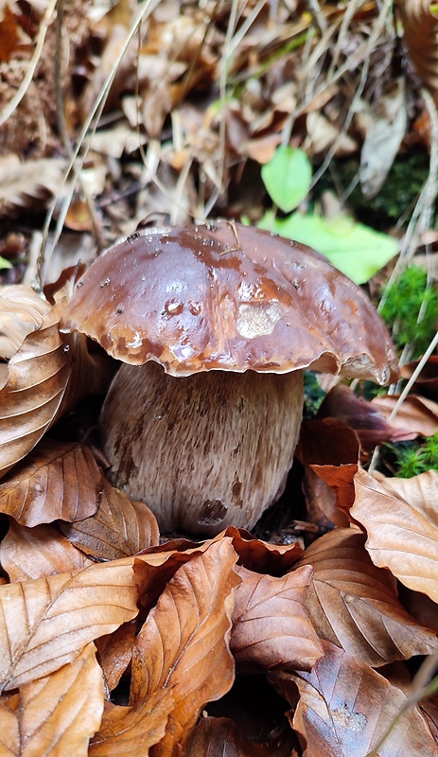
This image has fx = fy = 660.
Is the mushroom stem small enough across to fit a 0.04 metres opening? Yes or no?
no

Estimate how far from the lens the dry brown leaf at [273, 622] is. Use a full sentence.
Measured from the camera, the dry brown leaf at [273, 622] is 0.181 metres away.

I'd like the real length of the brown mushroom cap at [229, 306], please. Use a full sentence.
The true length of the brown mushroom cap at [229, 306], not its pixel size, is 0.096 metres.

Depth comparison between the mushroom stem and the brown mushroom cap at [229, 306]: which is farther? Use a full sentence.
Between the mushroom stem and the brown mushroom cap at [229, 306], the more distant from the lens is the mushroom stem.

